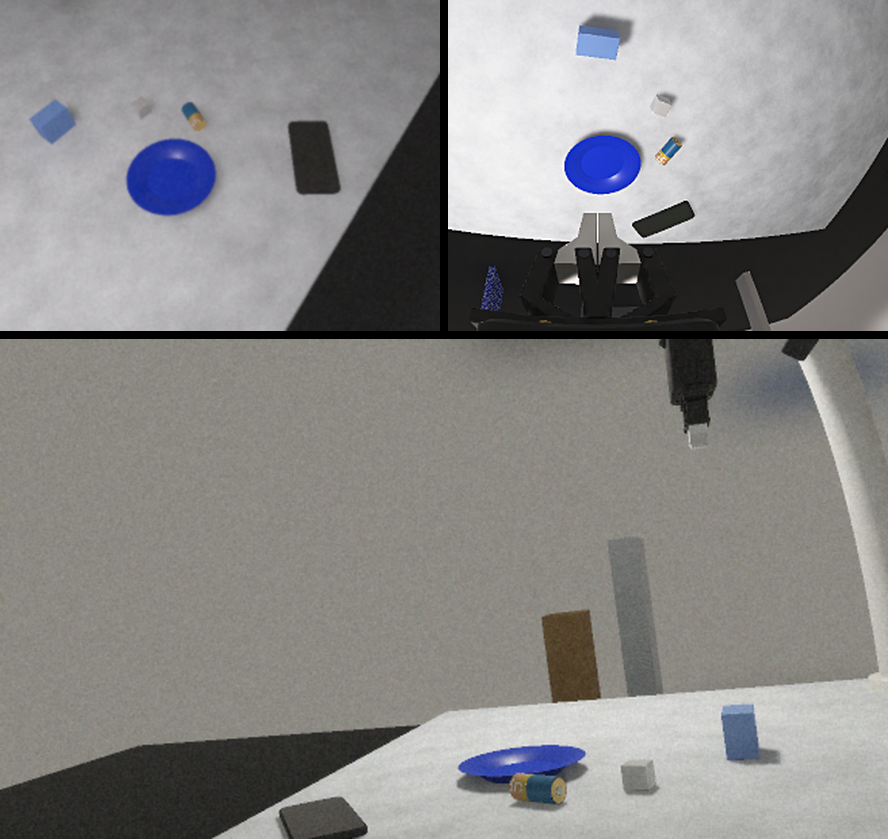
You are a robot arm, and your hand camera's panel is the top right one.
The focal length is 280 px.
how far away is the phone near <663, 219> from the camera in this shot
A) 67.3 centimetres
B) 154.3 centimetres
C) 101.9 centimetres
A)
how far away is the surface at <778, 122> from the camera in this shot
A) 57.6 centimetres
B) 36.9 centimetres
A)
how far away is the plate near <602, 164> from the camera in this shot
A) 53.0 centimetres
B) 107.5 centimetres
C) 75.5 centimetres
A)
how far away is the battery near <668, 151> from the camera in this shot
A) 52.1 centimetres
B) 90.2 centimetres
A)
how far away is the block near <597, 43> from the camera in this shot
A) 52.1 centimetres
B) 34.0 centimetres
B)
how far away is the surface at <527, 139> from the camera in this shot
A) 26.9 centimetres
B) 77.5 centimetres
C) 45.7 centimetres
C)
